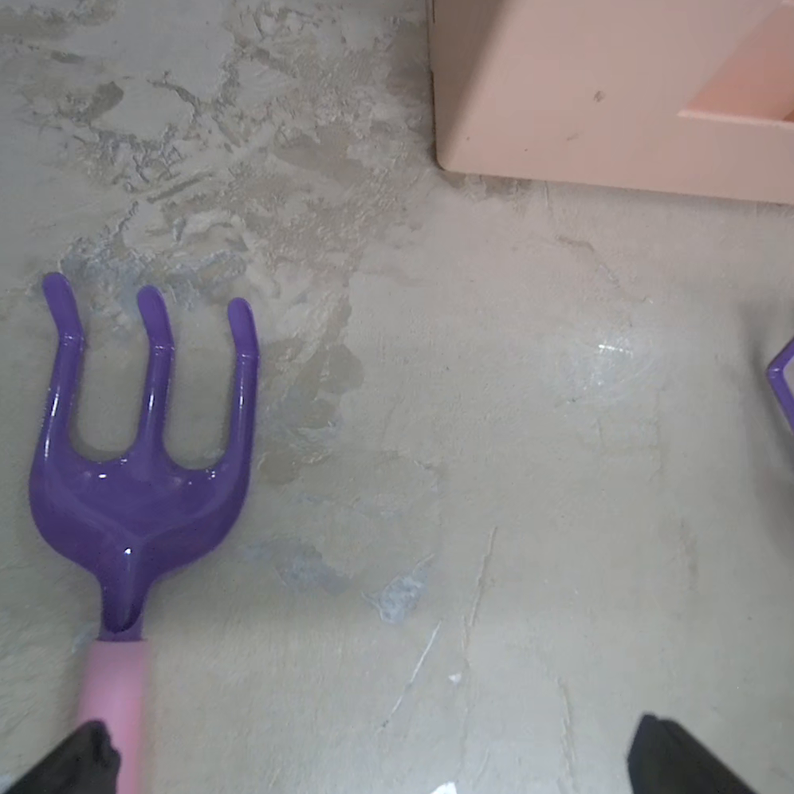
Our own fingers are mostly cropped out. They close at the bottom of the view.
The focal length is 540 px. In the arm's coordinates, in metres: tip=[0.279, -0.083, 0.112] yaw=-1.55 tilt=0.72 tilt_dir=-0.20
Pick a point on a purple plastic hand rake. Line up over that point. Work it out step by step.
Purple plastic hand rake: at (132, 515)
Where the gripper would land: (332, 667)
Gap right in the picture ≈ -0.069 m
Gap up in the picture ≈ 0.048 m
Picture right, in the arm's axes = (cos(yaw), sin(yaw)) = (cos(-1.55), sin(-1.55)) = (0.021, -1.000)
Picture up, in the arm's axes = (-sin(yaw), cos(yaw)) = (1.000, 0.021)
Move = gap right * picture right + gap up * picture up = -0.069 * (0.021, -1.000) + 0.048 * (1.000, 0.021) = (0.047, 0.070) m
Target = tip + move = (0.279, -0.083) + (0.047, 0.070) = (0.326, -0.013) m
Distance to move = sqrt(0.047^2 + 0.070^2) = 0.084 m
Lined up to begin with (within 0.02 m)? 0.084 >= 0.02, so no
